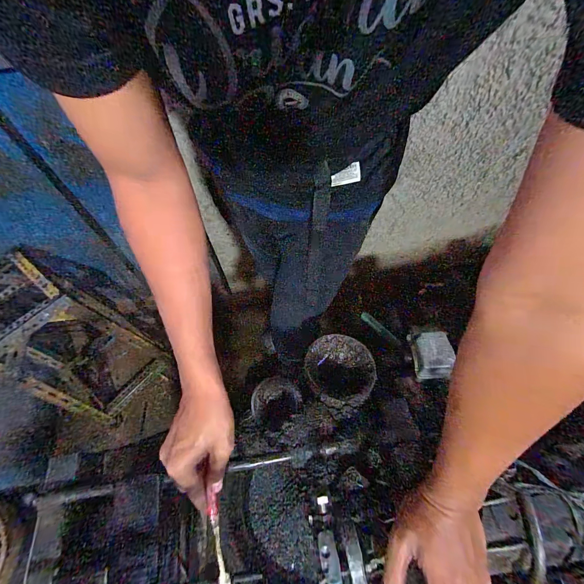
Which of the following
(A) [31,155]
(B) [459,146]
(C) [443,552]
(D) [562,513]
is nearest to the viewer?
(C) [443,552]

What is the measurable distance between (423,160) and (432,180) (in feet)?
0.303

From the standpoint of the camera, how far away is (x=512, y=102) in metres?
0.743

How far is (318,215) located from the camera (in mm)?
444

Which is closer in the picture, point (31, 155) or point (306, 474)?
point (306, 474)

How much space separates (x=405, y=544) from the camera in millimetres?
278

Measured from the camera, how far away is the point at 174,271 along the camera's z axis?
317 millimetres

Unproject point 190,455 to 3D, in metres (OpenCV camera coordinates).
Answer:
(-0.103, 0.166, 0.301)

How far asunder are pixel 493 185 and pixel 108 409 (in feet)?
4.975

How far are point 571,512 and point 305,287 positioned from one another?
43.0cm

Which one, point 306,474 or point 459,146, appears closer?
point 306,474

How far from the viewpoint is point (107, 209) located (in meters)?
0.916

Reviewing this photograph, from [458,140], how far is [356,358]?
0.706 m

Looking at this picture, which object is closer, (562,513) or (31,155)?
(562,513)

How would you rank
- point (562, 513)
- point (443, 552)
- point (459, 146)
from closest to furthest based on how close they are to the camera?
point (443, 552)
point (562, 513)
point (459, 146)

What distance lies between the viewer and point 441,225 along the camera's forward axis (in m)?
1.120

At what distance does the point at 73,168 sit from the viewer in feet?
2.569

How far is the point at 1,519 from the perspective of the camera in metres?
0.871

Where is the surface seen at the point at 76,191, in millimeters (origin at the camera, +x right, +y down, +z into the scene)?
(-591, -275, 814)

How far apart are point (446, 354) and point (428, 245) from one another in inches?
31.22

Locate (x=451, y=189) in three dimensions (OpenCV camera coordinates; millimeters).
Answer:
(523, -336, 970)

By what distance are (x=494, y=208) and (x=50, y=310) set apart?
1.416 metres

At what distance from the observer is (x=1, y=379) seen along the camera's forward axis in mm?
845
